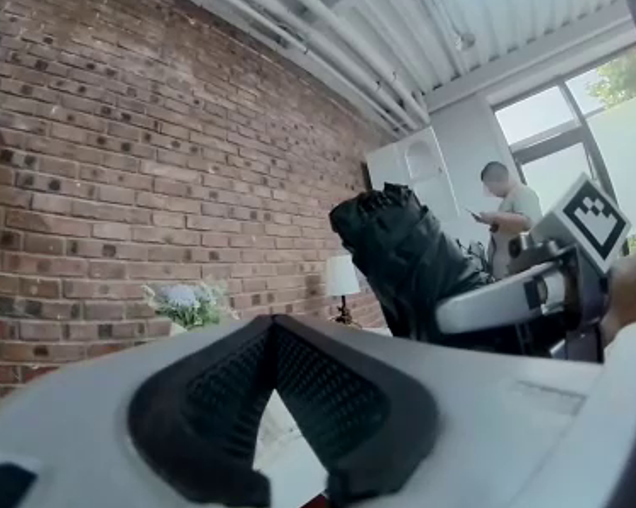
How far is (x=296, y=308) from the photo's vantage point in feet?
3.923

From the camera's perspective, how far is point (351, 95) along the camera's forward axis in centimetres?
203.7

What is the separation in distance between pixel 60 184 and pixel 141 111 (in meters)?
0.399

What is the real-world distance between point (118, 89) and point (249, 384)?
103.4 cm

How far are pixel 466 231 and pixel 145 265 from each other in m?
2.695

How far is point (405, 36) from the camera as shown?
1747 millimetres

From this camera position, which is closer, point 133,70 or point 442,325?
point 442,325

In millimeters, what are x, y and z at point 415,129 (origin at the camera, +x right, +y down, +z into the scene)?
(1166, -1348, 2690)

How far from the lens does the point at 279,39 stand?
133.9cm

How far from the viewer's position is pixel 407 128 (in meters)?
2.699

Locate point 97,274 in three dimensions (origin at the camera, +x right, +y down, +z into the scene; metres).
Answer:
(-0.606, 0.090, 0.569)

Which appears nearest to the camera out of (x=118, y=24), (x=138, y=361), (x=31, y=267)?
(x=138, y=361)

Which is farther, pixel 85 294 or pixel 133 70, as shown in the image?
pixel 133 70

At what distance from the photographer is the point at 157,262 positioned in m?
0.718

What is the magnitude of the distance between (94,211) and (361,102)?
7.649ft

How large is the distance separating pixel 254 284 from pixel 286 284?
183 mm

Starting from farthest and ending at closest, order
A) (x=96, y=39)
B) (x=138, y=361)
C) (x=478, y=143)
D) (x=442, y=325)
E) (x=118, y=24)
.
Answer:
1. (x=478, y=143)
2. (x=118, y=24)
3. (x=96, y=39)
4. (x=442, y=325)
5. (x=138, y=361)

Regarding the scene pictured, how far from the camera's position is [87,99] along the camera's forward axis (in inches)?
20.26

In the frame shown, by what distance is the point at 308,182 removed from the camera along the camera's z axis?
1.387 metres

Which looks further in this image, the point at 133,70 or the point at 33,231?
the point at 133,70

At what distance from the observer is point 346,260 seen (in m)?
1.203

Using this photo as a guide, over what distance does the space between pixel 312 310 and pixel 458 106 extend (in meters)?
2.765

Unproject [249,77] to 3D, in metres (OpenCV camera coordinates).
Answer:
(-0.341, -0.945, 1.125)
